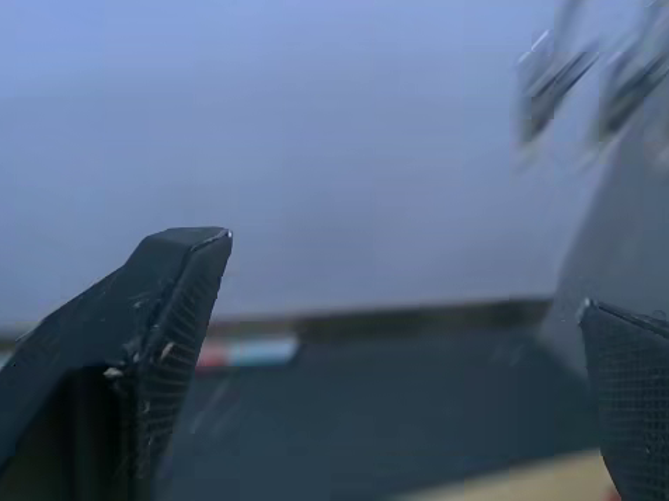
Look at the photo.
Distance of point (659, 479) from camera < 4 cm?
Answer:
Nope
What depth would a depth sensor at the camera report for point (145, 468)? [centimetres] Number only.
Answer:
6.9
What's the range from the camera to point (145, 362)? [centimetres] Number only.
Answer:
6.3
